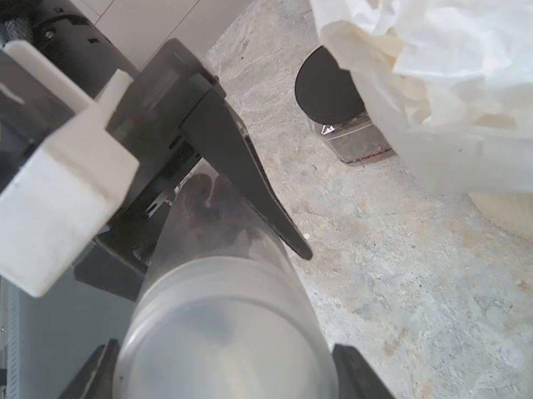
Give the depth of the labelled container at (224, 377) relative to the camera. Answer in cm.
8.5 centimetres
